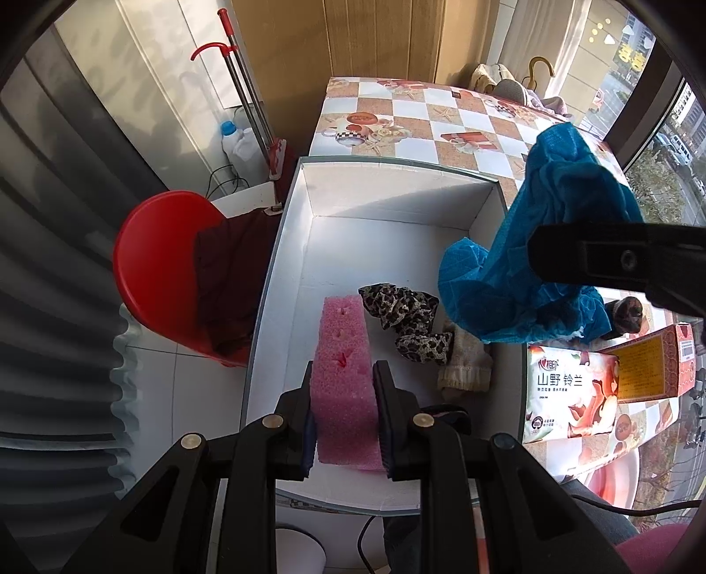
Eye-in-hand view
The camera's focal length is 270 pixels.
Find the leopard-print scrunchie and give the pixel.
408,320
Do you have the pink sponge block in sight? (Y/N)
Y
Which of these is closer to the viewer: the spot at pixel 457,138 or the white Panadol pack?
I can't spot any white Panadol pack.
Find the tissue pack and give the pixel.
569,389
